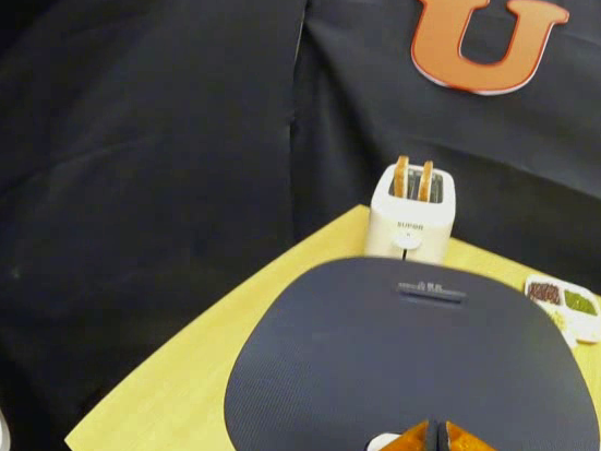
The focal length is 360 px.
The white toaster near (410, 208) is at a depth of 42cm.
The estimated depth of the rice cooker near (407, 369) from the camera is 19cm.
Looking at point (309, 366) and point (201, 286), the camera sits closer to point (309, 366).
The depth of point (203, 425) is 30cm.
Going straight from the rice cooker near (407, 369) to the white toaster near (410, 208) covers 27cm.
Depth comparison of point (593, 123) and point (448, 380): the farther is point (593, 123).
